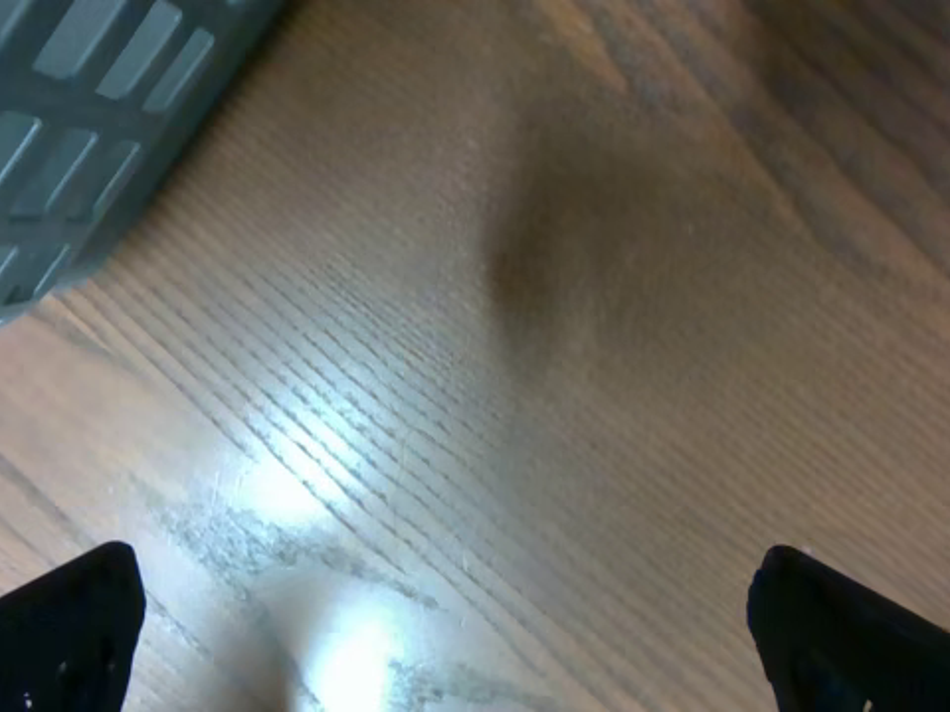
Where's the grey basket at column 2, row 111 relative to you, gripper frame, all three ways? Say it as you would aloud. Left by nine centimetres, then up by six centimetres, then forward by six centimetres
